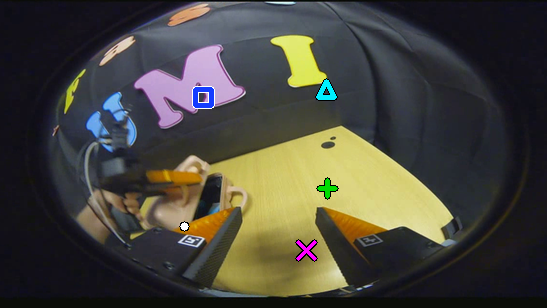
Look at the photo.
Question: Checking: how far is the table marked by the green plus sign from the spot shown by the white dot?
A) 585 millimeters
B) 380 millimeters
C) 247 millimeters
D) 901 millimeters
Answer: B

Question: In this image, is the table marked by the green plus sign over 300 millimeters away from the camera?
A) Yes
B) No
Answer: A

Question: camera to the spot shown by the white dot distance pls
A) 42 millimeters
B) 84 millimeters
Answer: B

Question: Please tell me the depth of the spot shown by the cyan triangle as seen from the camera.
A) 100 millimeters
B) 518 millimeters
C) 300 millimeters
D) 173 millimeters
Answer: B

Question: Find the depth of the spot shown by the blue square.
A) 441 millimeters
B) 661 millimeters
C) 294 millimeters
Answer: A

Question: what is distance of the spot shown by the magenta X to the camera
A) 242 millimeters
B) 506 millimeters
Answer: A

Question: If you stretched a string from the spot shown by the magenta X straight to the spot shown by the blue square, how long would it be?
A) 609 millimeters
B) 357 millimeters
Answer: A

